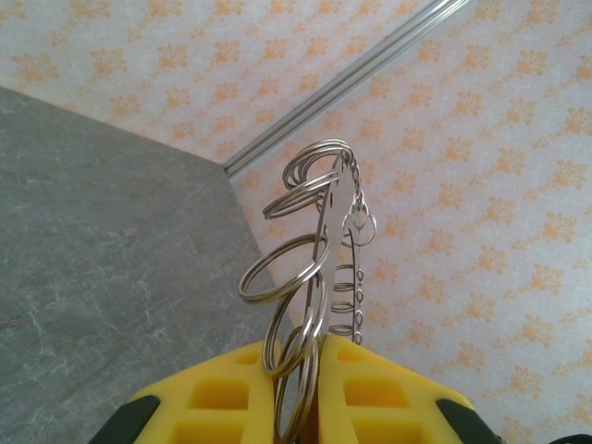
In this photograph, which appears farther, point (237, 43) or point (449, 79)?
point (449, 79)

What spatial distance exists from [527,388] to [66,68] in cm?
91.3

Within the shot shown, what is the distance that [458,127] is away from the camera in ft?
2.375

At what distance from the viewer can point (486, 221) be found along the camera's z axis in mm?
690

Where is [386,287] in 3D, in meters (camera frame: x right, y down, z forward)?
(0.199, 0.135, 0.762)

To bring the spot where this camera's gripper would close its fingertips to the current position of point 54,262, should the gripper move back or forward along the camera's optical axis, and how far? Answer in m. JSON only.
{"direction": "forward", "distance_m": 0.319}

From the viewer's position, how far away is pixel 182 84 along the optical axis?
0.645 m

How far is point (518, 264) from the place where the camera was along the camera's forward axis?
660 mm

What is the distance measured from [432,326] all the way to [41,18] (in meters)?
0.793

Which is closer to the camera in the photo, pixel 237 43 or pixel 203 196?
pixel 237 43

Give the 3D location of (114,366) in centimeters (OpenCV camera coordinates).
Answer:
(-19.9, 16.2, 40.6)

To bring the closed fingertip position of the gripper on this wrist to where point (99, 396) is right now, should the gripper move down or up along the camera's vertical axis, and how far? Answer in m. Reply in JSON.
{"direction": "down", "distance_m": 0.147}

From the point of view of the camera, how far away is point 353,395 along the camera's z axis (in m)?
0.072

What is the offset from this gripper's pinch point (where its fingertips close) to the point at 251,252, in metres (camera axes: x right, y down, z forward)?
(-0.089, 0.031, 0.699)

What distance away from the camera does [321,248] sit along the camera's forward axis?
0.086 metres

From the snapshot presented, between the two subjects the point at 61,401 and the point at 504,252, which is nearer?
the point at 61,401

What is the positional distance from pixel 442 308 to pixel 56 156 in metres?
0.704

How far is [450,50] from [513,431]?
737mm

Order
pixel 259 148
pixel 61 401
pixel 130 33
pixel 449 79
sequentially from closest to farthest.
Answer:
pixel 61 401 < pixel 130 33 < pixel 449 79 < pixel 259 148

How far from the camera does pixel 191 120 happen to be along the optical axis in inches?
29.13

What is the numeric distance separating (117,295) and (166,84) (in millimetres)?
372

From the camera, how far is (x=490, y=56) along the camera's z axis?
707 millimetres

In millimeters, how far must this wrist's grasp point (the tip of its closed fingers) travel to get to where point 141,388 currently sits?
403

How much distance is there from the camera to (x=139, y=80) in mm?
594

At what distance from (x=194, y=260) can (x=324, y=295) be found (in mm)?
570

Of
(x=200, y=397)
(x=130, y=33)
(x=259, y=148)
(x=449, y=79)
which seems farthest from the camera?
(x=259, y=148)

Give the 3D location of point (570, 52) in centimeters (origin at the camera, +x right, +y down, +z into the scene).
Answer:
(50.1, -30.7, 64.9)
